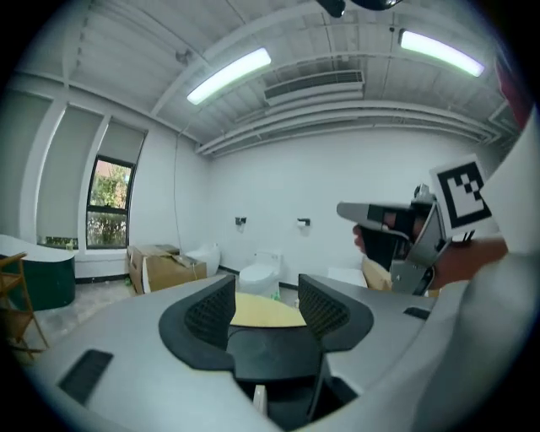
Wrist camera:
Input: Estimate the distance between the camera and point (189, 237). In feet, please. Number only.
Output: 8.9
Input: Estimate the distance between the camera and point (340, 140). In feet, please. Number only.
Output: 6.2
Input: Estimate the distance between the camera and point (256, 261). In feet, please. Number only.
Output: 6.7
Input: Estimate the distance between the camera and point (210, 144). In feet, please. Number only.
Output: 8.2
Input: Estimate the distance between the camera and point (356, 276). In feet, please. Number only.
Output: 4.1
